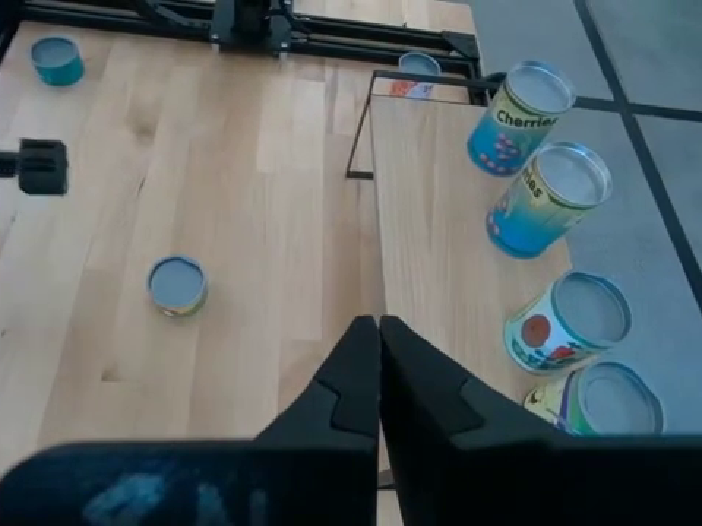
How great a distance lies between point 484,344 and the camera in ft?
1.409

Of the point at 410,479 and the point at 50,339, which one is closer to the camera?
the point at 410,479

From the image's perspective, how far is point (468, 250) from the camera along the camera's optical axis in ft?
1.553

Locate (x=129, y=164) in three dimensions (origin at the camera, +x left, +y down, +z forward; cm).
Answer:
(29.7, -13.2, 61.5)

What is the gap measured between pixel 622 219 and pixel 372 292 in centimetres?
166.3

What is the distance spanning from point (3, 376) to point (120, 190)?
25.4cm

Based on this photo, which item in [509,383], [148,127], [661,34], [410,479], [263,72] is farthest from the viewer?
[661,34]

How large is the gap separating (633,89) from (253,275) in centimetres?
242.3

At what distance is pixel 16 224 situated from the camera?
546 millimetres

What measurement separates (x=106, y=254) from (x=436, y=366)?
56.3 cm

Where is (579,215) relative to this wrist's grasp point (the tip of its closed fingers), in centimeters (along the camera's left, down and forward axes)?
(-19.0, -5.8, 30.2)

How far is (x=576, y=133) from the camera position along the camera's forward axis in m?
2.068

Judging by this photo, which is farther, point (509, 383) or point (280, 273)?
point (280, 273)

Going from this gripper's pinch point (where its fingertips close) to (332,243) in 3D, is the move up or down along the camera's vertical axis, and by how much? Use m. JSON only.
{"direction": "up", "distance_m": 0.044}

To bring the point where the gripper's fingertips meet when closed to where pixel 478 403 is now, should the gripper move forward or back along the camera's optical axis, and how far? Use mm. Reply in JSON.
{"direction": "back", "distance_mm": 43}

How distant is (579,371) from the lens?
34.4 cm

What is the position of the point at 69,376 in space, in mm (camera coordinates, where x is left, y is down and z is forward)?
(298, 120, 482)

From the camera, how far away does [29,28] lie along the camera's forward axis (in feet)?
2.270

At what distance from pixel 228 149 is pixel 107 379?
0.340m

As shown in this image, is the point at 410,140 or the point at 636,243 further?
the point at 636,243

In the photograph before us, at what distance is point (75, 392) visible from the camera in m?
0.477

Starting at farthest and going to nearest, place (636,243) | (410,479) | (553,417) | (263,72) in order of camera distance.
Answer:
1. (636,243)
2. (263,72)
3. (553,417)
4. (410,479)

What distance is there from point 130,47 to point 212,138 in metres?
0.221

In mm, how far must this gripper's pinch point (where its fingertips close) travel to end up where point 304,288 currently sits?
475

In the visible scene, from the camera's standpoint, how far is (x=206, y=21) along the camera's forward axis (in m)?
0.737

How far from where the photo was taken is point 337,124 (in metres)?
0.715

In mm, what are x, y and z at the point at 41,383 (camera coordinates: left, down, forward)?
(323, 126, 474)
